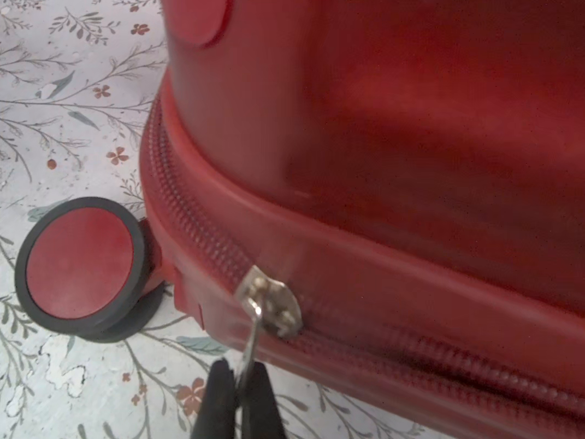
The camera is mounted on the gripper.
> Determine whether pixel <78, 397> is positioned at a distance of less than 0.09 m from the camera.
No.
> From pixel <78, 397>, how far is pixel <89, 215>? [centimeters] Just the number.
7.9
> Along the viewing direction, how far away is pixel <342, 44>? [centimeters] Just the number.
5.2
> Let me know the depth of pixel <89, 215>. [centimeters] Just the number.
16.4
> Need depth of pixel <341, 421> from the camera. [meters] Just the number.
0.188
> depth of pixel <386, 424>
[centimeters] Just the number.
19.1
